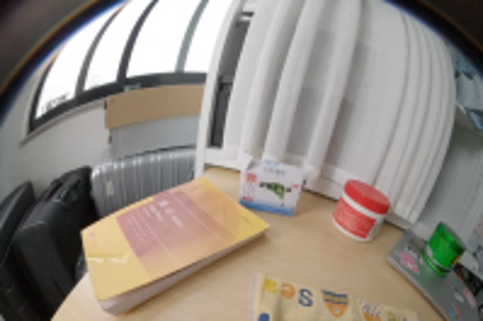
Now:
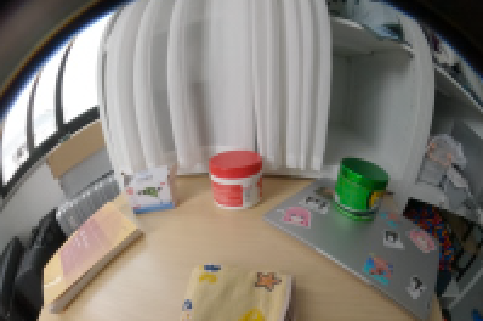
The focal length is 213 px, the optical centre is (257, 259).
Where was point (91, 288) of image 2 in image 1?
[191, 287]
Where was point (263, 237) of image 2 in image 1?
[387, 274]
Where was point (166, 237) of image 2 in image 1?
[297, 248]
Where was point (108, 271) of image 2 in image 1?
[221, 269]
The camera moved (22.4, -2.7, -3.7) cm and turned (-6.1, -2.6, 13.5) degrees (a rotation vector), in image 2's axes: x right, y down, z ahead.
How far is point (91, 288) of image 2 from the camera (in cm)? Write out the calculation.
Same point in image 1: (191, 287)
Lens distortion: too large to triangulate
Depth by eye ≈ 27.3 cm
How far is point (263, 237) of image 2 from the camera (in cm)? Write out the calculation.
Same point in image 1: (387, 274)
Lens distortion: too large to triangulate
Depth by eye ≈ 34.0 cm
